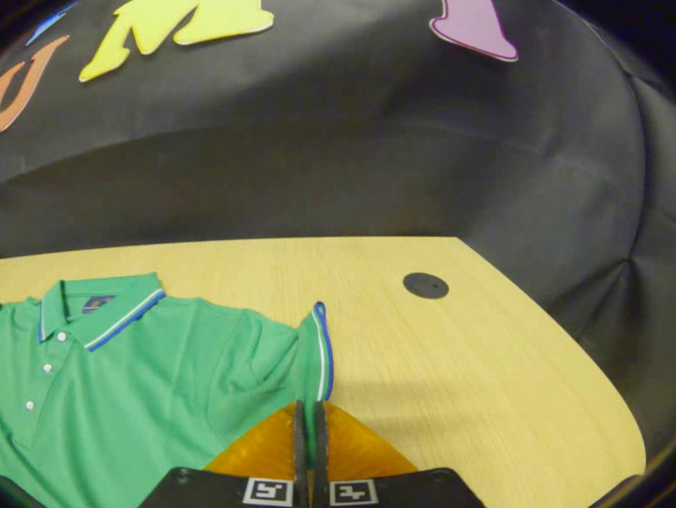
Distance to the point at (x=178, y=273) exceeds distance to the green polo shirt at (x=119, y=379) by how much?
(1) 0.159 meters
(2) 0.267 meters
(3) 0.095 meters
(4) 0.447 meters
(1) 0.159 meters
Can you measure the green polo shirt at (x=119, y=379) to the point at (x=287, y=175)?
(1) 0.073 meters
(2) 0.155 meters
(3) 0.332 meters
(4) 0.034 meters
(3) 0.332 meters
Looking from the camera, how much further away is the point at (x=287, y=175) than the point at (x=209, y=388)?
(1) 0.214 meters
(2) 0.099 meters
(1) 0.214 meters
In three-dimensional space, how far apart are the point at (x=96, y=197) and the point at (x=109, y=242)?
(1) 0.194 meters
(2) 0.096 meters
(2) 0.096 meters
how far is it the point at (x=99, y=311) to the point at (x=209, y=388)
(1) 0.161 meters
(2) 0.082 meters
(1) 0.161 meters
